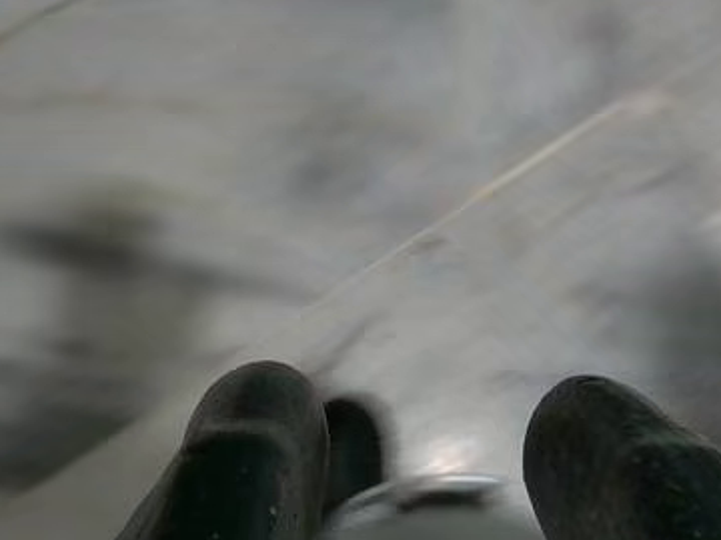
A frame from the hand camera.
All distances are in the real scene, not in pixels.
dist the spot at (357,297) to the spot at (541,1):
29.3 centimetres
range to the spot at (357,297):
65.3 centimetres
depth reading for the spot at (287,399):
8.5 centimetres
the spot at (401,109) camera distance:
67.8 centimetres
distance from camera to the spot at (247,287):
65.2 centimetres
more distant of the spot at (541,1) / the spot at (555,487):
the spot at (541,1)
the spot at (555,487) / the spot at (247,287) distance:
57.1 centimetres
